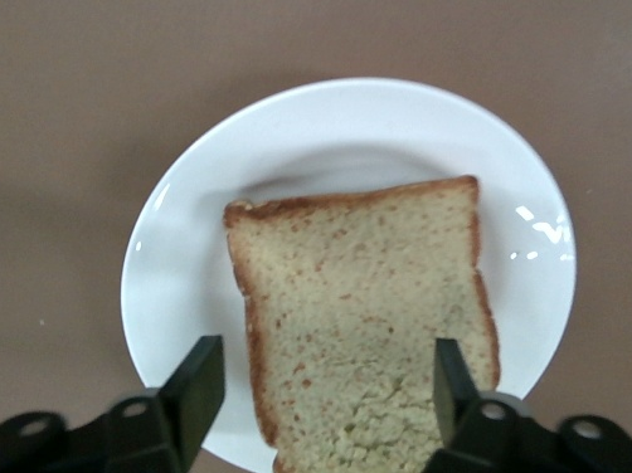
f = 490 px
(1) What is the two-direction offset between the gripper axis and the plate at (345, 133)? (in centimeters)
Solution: Move the gripper 0.3 cm right and 7.5 cm up.
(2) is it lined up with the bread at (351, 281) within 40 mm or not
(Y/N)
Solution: Y
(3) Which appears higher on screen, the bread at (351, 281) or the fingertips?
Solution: In the photo, the bread at (351, 281) appears higher than the fingertips.
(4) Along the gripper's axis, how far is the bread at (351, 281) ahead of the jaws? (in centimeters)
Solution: Estimated 3.7 cm.
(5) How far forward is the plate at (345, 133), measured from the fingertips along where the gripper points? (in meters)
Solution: The plate at (345, 133): 0.070 m.
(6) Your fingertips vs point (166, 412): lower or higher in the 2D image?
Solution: The fingertips are higher in the 2D image.
